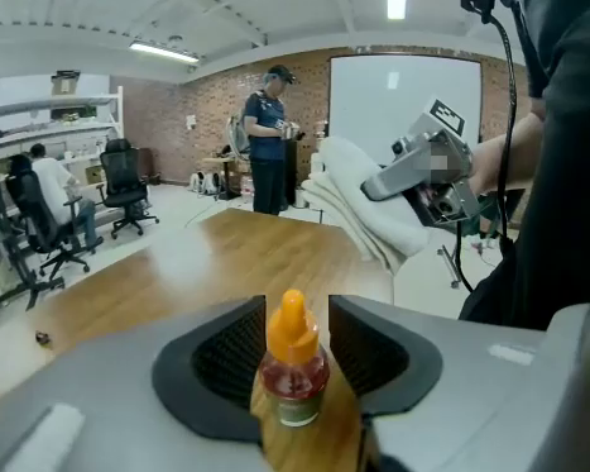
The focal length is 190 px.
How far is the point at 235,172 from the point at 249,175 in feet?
1.458

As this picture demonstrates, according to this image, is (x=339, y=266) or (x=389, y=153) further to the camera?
(x=389, y=153)

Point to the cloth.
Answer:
[351, 200]

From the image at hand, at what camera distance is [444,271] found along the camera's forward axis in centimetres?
154.3

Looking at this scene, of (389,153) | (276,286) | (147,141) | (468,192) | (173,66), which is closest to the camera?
(468,192)

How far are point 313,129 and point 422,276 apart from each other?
250.8 cm

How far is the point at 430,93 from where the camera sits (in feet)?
3.197

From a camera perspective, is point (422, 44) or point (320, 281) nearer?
point (320, 281)

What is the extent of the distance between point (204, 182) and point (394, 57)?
3649 mm

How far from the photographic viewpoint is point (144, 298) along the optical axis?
30.0 cm

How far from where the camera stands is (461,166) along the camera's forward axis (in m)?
0.155

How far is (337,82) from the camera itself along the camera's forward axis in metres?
1.206

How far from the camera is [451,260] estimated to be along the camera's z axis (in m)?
1.613

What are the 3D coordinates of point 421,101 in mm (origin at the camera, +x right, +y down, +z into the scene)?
(949, -961, 1037)

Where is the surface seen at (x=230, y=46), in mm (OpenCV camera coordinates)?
(-1266, -3523, 2446)

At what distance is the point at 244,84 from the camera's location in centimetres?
272.2

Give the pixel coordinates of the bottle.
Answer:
(295, 373)

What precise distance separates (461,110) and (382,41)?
2.010 m

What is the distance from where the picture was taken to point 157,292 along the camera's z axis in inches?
12.51
